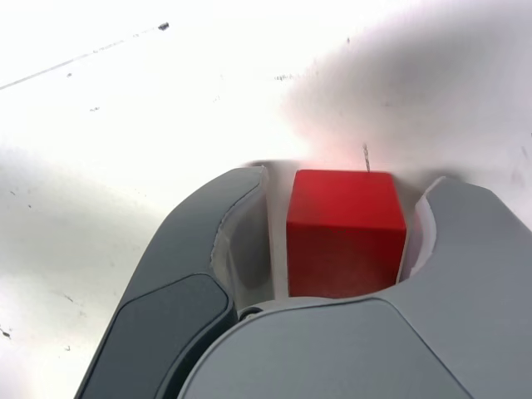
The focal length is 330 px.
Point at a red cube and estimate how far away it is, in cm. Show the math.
Location: (346, 228)
Edges: (287, 234), (405, 234)
Span in the image = 405 − 287 = 118 px
Real span ≈ 3.9 cm
Distance from the camera = focal length × real span / span in the image = 330 × 3.9 / 118 = 10.9 cm
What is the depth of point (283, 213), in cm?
15.6
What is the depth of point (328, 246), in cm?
11.3
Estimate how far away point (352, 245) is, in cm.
11.0
